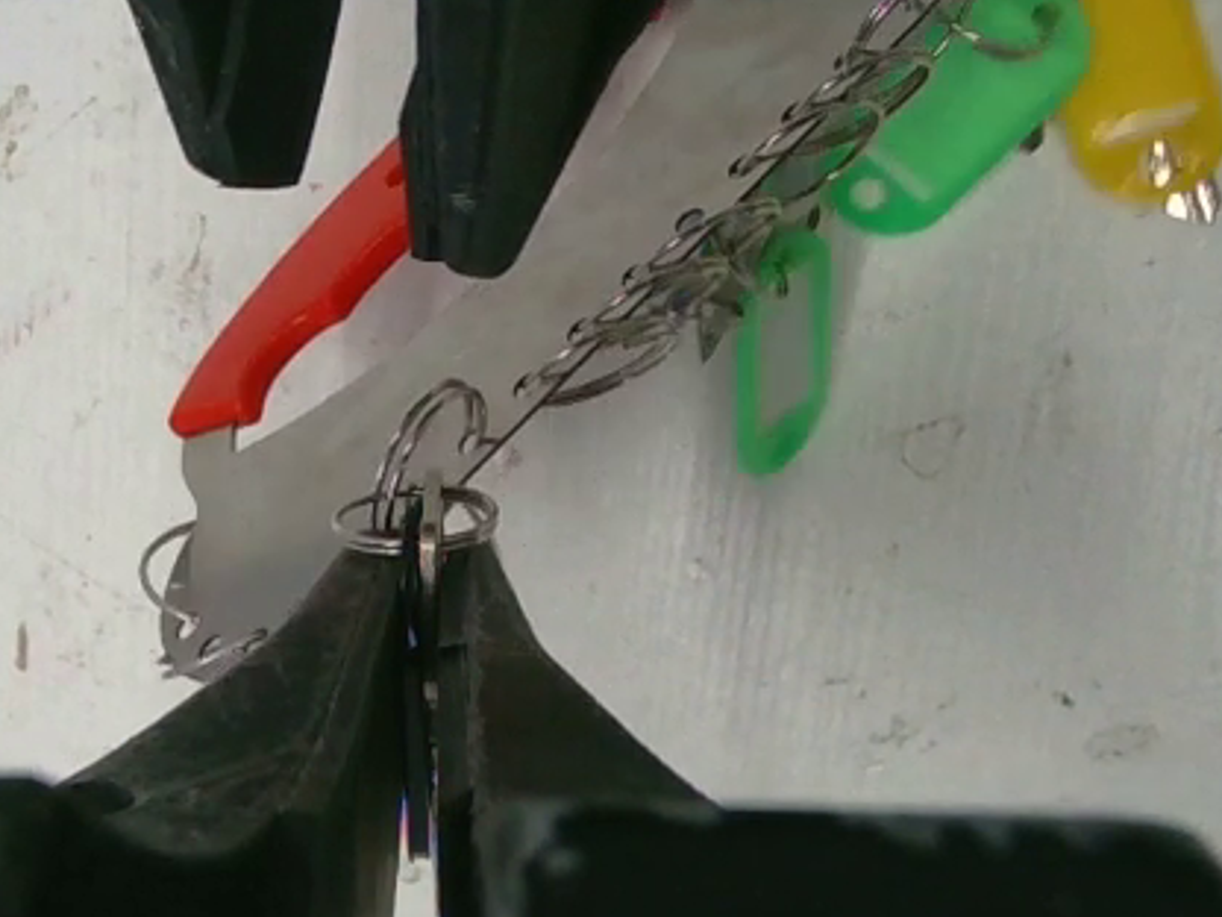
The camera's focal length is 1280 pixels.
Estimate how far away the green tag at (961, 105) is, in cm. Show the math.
Real size ≈ 1.8 cm
Edges: (926, 79), (1016, 146)
Apparent size = √((1016 − 926)² + (146 − 79)²) = 112 px
Depth = focal length × real size ÷ apparent size = 1280 × 1.8 ÷ 112 = 20.6 cm
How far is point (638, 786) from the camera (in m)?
0.077
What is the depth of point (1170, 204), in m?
0.198
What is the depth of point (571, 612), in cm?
25.0
